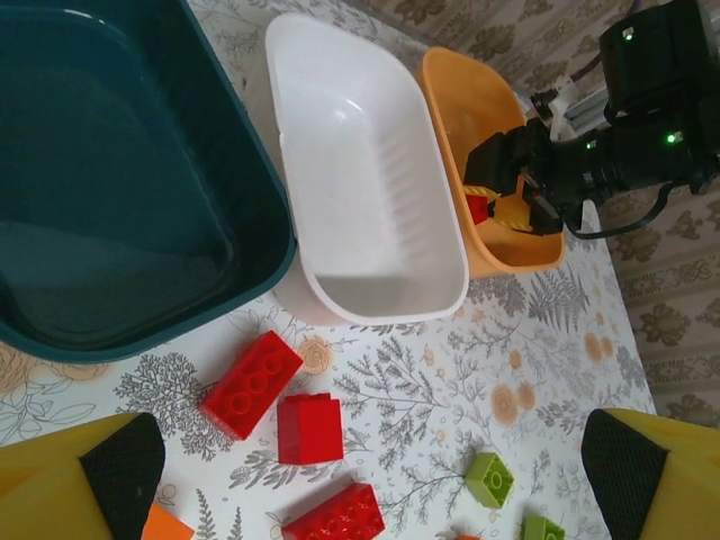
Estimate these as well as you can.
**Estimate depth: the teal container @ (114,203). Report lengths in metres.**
0.274 metres.

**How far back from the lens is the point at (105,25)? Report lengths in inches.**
11.9 inches.

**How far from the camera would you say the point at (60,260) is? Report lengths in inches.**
9.7 inches.

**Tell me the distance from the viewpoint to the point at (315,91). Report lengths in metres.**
0.395 metres.

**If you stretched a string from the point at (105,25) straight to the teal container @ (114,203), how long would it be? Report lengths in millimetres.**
132 millimetres.

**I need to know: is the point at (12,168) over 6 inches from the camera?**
Yes.

